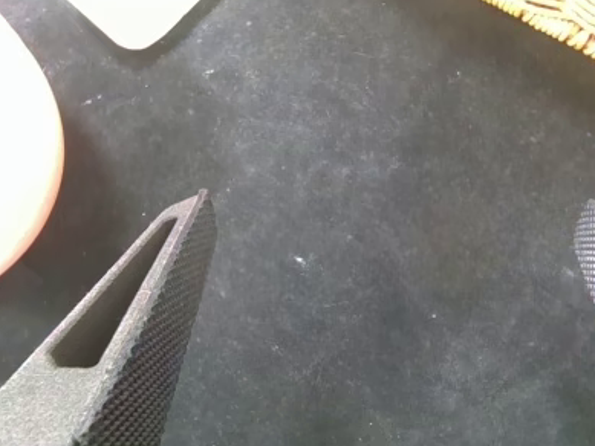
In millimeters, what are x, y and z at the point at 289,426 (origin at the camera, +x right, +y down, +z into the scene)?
(-3, 83, 201)

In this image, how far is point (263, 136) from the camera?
231 mm

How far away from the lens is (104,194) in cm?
24.3

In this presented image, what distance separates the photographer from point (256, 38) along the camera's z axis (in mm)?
243

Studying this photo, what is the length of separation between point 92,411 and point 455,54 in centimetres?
20.3

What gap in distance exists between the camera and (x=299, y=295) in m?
0.212

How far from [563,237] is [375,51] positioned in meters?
0.117

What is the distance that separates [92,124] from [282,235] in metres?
0.111

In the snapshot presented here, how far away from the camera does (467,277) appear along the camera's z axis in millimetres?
197

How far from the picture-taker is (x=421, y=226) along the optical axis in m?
0.205

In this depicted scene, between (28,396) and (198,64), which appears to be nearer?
(28,396)

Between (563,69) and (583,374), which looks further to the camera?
(563,69)

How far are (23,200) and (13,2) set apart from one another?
0.139m

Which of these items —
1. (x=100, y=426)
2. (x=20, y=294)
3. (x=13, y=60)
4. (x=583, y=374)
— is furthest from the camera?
(x=20, y=294)

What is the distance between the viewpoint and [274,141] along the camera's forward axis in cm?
22.9

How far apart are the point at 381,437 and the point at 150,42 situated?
0.694ft

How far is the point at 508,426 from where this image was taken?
7.12 inches

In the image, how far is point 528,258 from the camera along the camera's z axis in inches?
7.57

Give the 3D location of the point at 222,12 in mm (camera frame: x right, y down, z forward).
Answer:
(-35, -102, 250)

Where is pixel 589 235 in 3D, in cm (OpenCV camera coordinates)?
(7.2, 0.3, 11.5)

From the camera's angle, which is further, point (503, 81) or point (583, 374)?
point (503, 81)

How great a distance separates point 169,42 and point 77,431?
0.217 metres

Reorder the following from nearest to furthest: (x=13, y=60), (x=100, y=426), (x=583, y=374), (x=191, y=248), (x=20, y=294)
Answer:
(x=100, y=426) < (x=191, y=248) < (x=583, y=374) < (x=13, y=60) < (x=20, y=294)
